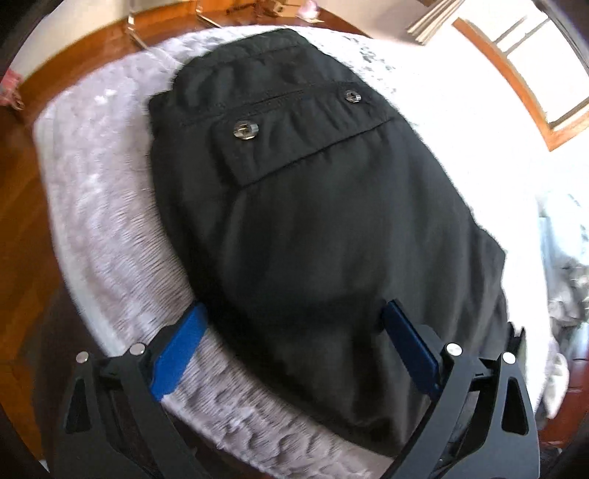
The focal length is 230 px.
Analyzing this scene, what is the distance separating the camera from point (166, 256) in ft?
0.422

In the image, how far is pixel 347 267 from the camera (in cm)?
11.5

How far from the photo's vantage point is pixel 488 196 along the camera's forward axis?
36.5cm

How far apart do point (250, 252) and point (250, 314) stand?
31 millimetres

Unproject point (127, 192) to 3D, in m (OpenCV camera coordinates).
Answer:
(-0.124, -0.036, 0.128)

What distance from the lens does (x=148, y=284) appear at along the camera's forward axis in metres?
0.120

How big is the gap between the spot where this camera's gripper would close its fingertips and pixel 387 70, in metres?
0.489

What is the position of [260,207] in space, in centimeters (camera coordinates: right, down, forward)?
(-1.9, -1.9, 11.7)

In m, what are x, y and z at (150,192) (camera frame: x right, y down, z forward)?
(-0.105, -0.036, 0.134)

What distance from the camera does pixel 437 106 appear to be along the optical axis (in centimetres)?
39.9

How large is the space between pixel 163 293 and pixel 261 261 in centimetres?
7.1

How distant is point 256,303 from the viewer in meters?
0.108

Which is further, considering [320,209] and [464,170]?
[464,170]

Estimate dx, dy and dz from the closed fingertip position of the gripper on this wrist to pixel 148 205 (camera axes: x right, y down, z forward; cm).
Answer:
(-10.3, -6.1, 0.1)

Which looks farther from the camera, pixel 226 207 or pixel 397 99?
pixel 397 99

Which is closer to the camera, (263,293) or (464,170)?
(263,293)

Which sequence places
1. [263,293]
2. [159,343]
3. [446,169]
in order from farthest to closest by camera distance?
[446,169] → [263,293] → [159,343]

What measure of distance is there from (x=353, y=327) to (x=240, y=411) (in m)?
0.092

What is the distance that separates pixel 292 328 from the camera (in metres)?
0.107

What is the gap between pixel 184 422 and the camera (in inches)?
3.81

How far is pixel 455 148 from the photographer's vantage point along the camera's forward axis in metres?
0.345

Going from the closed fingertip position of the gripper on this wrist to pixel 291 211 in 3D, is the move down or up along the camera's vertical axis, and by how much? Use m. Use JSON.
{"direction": "up", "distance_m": 0.051}

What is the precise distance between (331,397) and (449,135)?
0.510 m

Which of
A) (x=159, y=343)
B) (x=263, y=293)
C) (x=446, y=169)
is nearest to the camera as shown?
(x=159, y=343)

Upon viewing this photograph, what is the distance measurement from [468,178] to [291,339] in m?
0.439

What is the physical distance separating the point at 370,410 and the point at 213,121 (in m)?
0.204

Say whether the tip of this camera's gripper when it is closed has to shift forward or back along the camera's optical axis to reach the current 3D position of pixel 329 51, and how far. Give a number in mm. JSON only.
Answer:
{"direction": "forward", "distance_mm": 146}
